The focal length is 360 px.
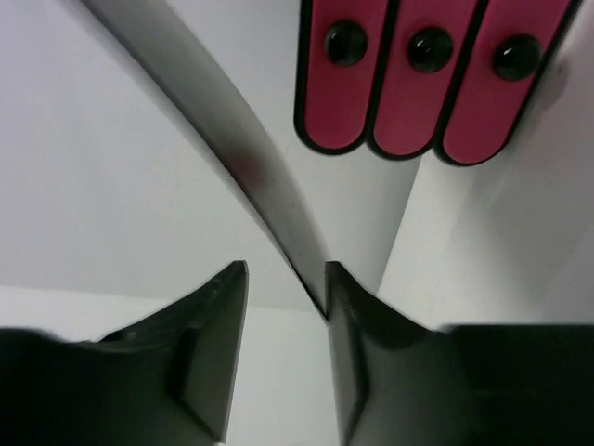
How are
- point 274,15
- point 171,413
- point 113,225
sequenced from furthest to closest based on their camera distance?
1. point 113,225
2. point 274,15
3. point 171,413

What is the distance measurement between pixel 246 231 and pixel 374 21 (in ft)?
1.778

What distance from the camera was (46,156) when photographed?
634mm

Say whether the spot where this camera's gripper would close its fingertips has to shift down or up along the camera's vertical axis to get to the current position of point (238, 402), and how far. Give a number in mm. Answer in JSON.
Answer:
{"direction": "down", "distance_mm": 334}

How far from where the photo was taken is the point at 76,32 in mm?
498

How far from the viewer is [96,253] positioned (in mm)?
795

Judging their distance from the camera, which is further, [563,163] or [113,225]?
[113,225]

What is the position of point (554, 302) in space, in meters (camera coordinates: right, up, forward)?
(0.168, -0.049, 0.236)

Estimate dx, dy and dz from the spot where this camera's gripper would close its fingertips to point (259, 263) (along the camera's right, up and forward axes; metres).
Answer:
(-0.082, -0.061, 0.649)

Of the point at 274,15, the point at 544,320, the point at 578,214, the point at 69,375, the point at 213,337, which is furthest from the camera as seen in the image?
the point at 274,15

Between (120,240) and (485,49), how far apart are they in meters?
0.738

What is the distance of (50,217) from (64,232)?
1.66 inches

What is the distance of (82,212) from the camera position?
717 millimetres

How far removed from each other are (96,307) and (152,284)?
0.148 m

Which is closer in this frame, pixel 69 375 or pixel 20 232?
pixel 69 375

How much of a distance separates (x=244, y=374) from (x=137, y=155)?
48.8 cm

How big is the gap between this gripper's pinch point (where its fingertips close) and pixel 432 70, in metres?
0.186

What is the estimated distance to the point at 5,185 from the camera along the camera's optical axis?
0.685 meters

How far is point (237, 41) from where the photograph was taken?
1.670 feet

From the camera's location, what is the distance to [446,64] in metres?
0.254

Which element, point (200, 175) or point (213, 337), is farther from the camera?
point (200, 175)

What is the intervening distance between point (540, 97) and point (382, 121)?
115mm

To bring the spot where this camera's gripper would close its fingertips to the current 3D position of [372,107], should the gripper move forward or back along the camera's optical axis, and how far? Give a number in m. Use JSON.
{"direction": "forward", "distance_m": 0.134}

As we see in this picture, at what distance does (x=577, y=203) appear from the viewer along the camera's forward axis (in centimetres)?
22.2

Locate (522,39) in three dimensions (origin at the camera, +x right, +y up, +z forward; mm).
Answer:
(146, 123, 233)

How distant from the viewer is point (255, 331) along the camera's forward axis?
84.9 centimetres

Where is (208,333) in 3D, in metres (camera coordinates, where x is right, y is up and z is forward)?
(-0.022, -0.026, 0.088)
